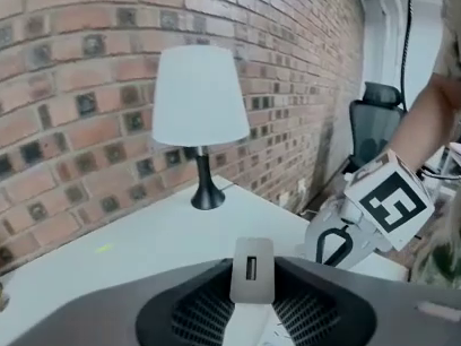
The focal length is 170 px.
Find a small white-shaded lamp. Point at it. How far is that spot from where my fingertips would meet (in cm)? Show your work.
Where the fingertips would meet: pixel (259, 257), depth ≈ 11.0 cm
Small white-shaded lamp: pixel (199, 111), depth ≈ 27.1 cm
Forward = object depth − fingertip depth = 27.1 − 11.0 = 16.1 cm
Right of the fingertips ≈ -8.9 cm
Down from the fingertips ≈ -16.8 cm
Straight-line distance = √(forward² + right² + down²) = √(16.1² + (-8.9)² + (-16.8)²) = 24.9 cm
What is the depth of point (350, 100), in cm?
171.0
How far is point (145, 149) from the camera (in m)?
0.380
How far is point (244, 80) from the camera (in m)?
0.533
